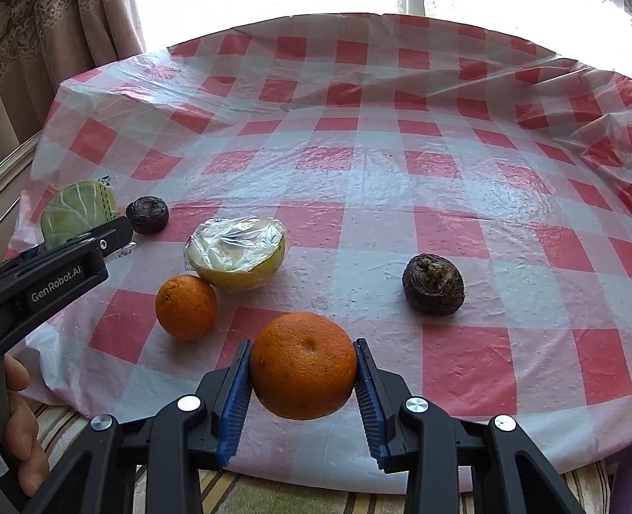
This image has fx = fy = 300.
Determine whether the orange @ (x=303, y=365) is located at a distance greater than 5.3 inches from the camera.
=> no
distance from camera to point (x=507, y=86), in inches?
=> Close to 15.1 inches.
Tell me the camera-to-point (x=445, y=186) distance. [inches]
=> Roughly 10.1 inches.
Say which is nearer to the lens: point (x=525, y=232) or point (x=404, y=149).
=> Point (x=525, y=232).
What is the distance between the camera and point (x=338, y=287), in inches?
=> Maybe 7.3 inches.
